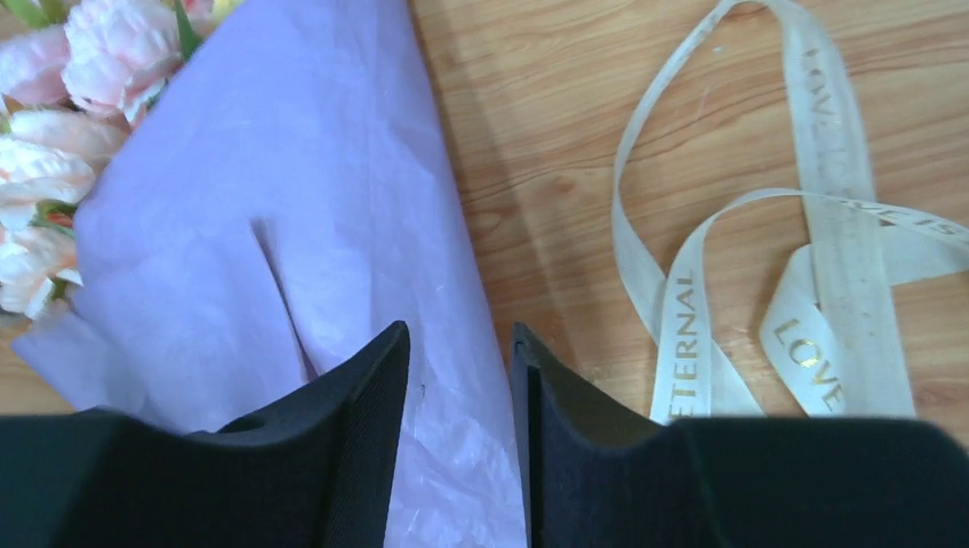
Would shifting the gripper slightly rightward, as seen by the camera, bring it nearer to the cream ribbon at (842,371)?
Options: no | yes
yes
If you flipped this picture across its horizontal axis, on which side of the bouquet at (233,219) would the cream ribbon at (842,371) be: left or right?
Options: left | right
right
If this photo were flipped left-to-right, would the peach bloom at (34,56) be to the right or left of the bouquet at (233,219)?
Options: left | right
right
